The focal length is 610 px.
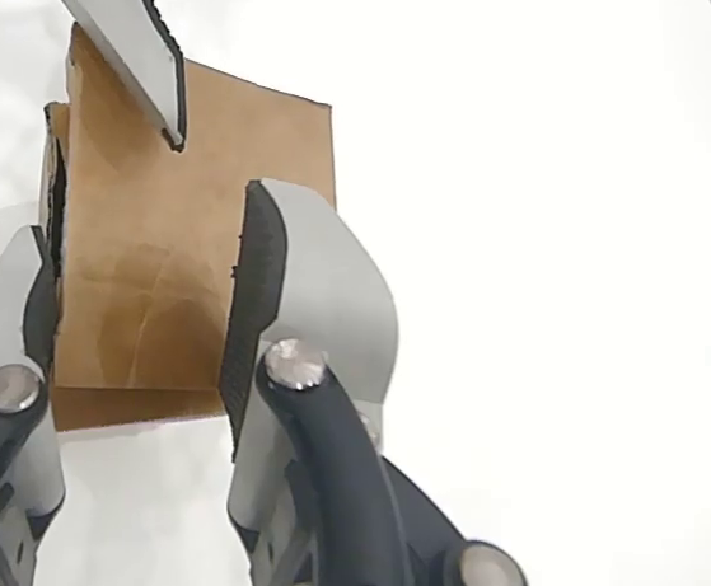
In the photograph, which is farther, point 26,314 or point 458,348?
point 458,348

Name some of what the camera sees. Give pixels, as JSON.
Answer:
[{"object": "carton", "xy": [148, 322]}]

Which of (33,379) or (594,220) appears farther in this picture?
(594,220)

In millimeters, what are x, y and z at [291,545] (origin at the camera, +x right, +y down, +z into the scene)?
(-9, 32, 83)

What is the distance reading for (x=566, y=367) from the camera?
1.039 feet

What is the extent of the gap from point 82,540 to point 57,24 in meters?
0.205

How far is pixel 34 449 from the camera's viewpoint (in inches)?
3.04

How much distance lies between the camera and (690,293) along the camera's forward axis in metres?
0.362

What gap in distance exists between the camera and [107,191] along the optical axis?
0.416ft

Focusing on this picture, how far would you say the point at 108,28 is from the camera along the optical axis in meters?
0.113

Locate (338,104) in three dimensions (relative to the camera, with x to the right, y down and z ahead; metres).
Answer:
(-0.009, -0.084, 0.288)

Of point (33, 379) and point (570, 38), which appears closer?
point (33, 379)

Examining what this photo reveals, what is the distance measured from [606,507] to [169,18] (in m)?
0.284

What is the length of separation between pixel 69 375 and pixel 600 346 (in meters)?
0.266

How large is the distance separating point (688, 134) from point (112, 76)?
351mm

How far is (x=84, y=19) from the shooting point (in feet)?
0.370

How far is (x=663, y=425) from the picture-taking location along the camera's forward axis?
33.6 cm

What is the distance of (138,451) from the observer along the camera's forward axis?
0.732ft
